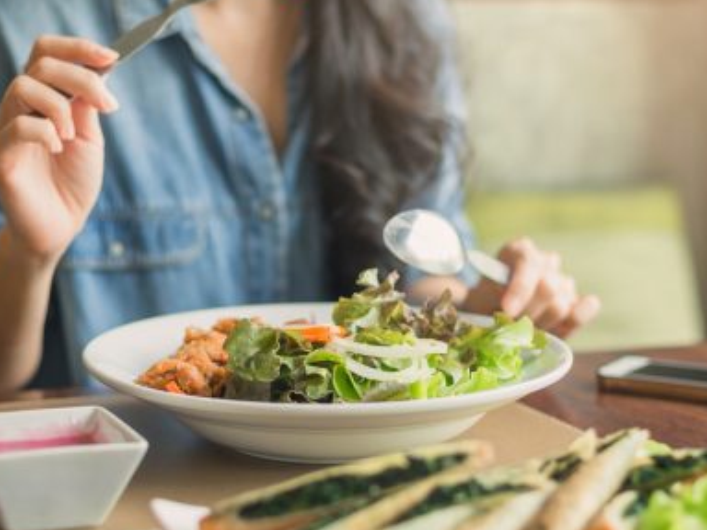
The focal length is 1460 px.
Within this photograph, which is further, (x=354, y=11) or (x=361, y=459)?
(x=354, y=11)

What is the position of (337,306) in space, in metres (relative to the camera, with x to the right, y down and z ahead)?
(-0.01, 0.04, 1.29)

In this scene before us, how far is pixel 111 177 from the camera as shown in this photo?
6.39 ft

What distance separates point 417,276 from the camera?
204 centimetres

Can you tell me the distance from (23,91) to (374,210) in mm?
752

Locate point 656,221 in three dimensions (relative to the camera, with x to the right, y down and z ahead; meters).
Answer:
(0.69, -0.10, 3.30)

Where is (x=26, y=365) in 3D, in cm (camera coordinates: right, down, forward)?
(-39, 12, 172)

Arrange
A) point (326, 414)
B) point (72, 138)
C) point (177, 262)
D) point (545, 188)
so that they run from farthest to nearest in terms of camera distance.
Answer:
1. point (545, 188)
2. point (177, 262)
3. point (72, 138)
4. point (326, 414)

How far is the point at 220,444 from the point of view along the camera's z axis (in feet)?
3.91

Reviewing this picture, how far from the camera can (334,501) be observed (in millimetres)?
876

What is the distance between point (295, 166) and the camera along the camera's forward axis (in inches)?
79.9

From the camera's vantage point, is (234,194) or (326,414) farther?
(234,194)

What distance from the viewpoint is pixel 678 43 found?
3.49m

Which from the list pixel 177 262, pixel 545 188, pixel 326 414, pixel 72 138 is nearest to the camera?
pixel 326 414

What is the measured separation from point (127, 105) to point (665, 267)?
5.27ft

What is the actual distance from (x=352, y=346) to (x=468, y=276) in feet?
2.73

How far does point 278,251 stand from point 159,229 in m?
0.17

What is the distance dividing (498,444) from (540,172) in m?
2.18

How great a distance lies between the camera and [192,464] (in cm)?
117

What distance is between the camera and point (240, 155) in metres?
1.99

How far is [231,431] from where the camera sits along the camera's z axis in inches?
44.2

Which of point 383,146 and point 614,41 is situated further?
point 614,41

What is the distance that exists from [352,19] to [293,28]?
0.30ft
